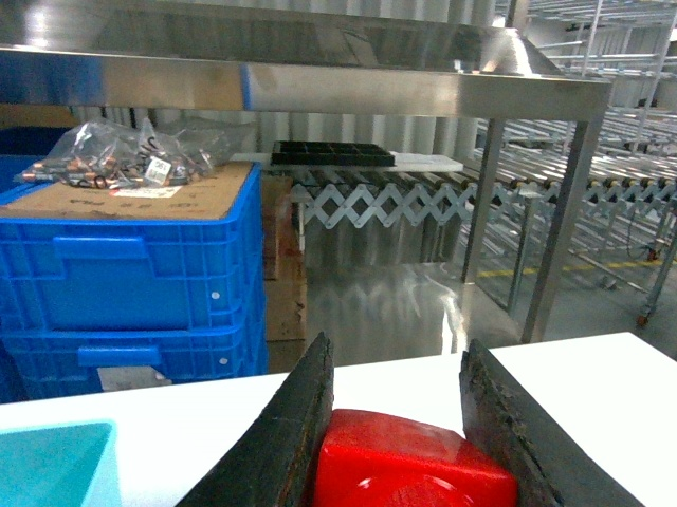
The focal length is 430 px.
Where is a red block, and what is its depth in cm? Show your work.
Location: (408, 466)
Endpoints: (319, 457), (490, 457)
Size in pixels = 490 - 319 = 171 px
True size ~ 3.0 cm
Distance = focal length * true size / size in pixels = 430 * 3.0 / 171 = 7.5 cm
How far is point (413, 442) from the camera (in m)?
0.076
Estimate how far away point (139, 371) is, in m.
0.601
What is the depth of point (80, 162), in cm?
70.2
